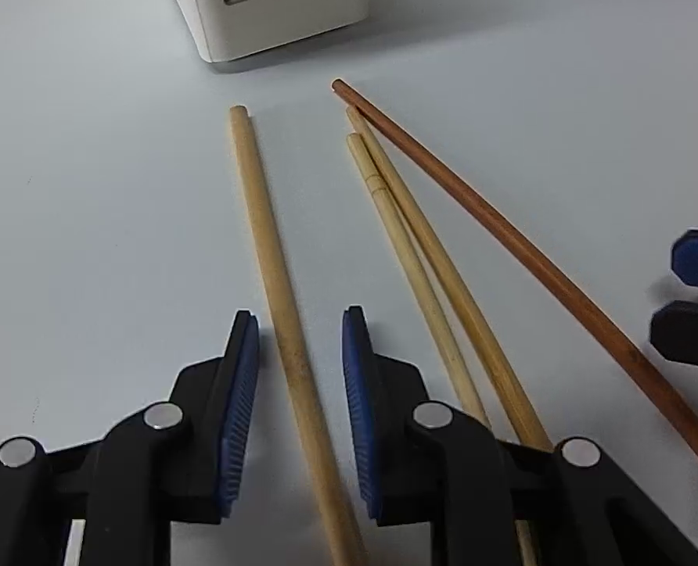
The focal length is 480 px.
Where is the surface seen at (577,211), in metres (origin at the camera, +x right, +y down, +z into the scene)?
(0.095, -0.027, 0.183)

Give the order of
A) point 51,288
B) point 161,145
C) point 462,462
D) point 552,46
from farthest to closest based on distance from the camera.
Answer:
1. point 552,46
2. point 161,145
3. point 51,288
4. point 462,462

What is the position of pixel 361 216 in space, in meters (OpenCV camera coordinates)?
(0.005, -0.024, 0.179)

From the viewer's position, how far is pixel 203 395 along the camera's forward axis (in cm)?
9.2

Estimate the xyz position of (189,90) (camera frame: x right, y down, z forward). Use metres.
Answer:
(-0.075, -0.090, 0.206)

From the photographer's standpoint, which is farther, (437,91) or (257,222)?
(437,91)

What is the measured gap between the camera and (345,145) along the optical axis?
19.3 centimetres

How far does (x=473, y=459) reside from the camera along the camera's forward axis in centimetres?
7.4

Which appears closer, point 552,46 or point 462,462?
point 462,462

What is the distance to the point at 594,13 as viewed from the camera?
0.249 metres

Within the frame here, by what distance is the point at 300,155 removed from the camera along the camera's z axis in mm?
190

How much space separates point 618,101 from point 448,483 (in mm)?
229

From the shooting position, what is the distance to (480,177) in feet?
0.611

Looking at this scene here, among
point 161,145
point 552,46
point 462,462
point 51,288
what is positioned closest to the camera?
point 462,462

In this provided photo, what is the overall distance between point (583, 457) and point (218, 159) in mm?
170

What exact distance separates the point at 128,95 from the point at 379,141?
4.94 inches

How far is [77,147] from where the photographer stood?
191mm

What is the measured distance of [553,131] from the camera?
7.89 inches

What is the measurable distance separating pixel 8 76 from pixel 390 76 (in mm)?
220

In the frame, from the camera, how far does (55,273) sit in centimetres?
16.4

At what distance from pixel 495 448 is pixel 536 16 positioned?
0.259 meters

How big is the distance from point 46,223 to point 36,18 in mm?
182
